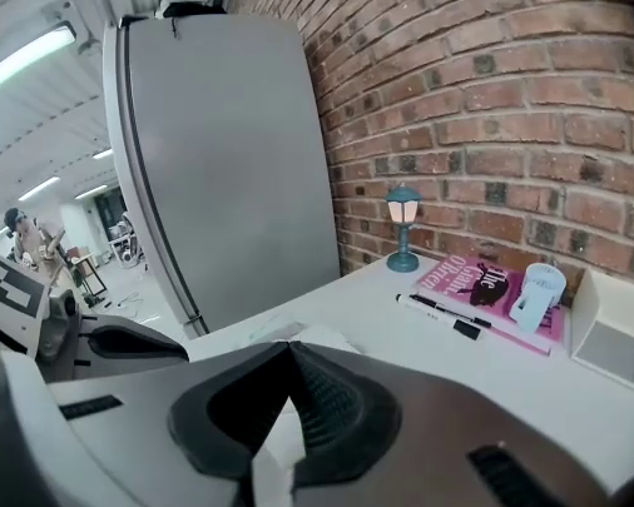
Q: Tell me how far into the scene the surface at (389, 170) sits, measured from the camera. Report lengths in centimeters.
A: 46.8 cm
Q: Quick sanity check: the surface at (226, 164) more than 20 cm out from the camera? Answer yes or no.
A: Yes
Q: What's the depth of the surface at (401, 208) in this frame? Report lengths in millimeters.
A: 367 mm
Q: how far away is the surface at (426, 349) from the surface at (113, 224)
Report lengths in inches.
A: 206.9 in
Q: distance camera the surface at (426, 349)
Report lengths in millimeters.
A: 229 mm
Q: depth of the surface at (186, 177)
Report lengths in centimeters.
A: 35.1 cm
